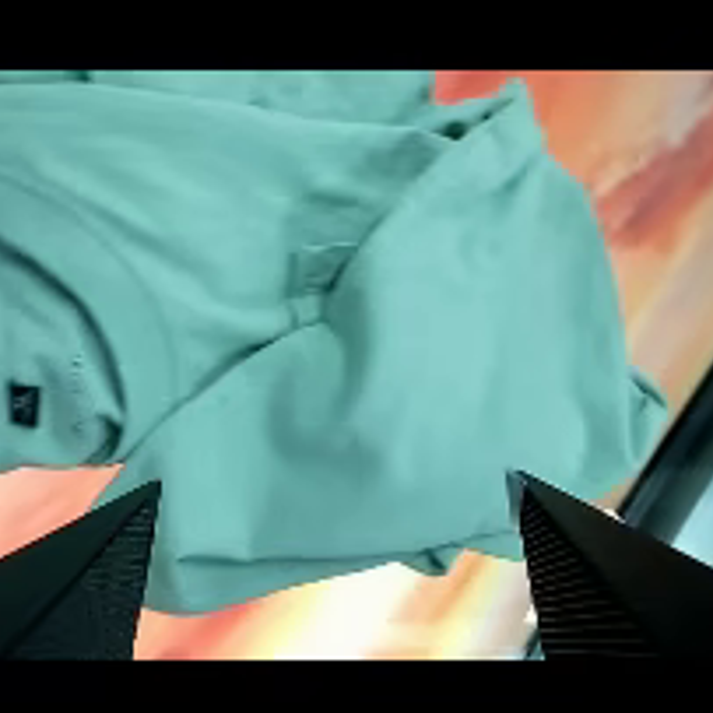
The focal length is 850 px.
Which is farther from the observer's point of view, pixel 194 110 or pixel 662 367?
pixel 662 367

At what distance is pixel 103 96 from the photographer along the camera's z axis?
1.147 ft

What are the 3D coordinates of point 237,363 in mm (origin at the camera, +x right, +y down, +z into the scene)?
(-53, 3, 375)

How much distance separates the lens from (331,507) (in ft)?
1.25

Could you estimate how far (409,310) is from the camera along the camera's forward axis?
404 millimetres

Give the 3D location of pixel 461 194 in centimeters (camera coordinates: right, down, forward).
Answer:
(5.2, -7.9, 41.9)

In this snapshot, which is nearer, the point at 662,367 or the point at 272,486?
the point at 272,486

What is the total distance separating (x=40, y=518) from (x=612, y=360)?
0.30 meters

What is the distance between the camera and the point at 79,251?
341 millimetres

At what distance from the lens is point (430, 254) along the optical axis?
1.352ft

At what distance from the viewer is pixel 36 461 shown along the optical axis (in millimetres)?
338

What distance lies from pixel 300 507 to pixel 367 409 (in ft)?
0.18

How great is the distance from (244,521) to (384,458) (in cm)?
7.0

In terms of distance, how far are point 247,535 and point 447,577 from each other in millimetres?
126

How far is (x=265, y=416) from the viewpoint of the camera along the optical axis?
374 mm

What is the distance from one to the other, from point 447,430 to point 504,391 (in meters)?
0.04

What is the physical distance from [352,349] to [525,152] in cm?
14.1

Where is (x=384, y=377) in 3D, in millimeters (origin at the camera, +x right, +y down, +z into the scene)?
(13, 10, 393)

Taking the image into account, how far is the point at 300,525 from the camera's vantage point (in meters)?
0.37

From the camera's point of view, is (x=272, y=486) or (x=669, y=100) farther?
(x=669, y=100)

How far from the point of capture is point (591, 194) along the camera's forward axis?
487 mm
